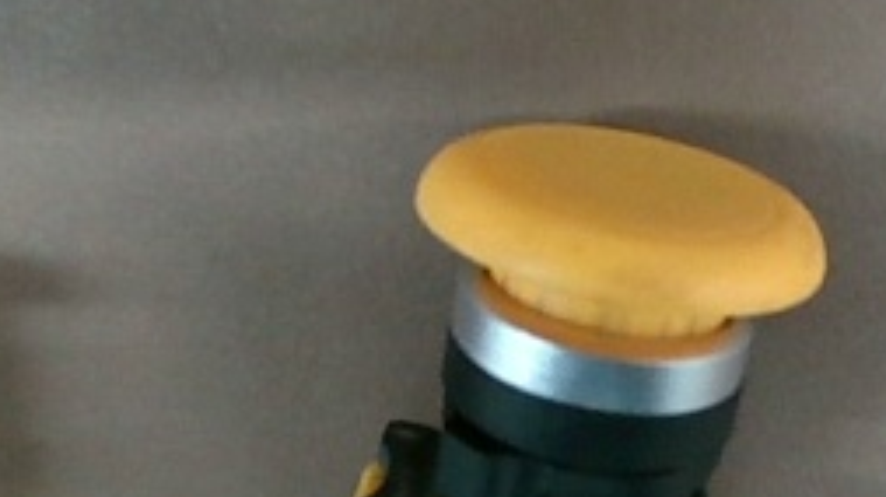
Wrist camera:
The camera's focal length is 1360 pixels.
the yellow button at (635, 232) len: 41 mm
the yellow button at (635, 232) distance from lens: 130 mm
